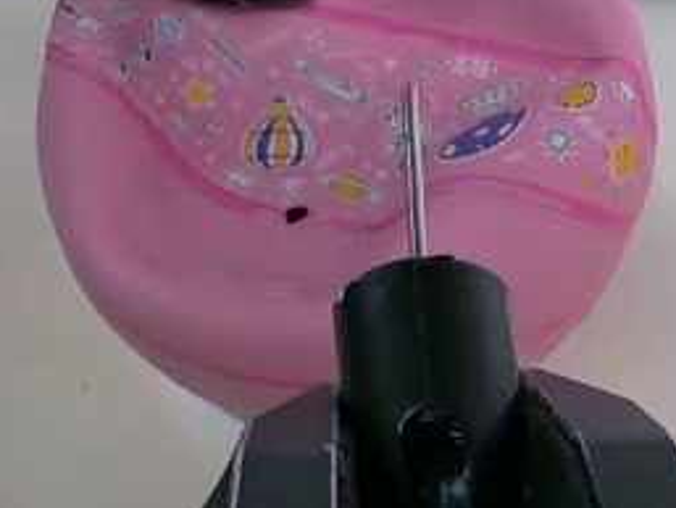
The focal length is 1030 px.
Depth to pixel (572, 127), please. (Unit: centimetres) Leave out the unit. 24.8
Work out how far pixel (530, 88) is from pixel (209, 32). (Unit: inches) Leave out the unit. 3.6
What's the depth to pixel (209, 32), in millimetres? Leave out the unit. 291
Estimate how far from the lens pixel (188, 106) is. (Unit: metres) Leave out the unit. 0.284
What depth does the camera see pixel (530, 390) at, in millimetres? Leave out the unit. 93
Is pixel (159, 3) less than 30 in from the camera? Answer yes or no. Yes
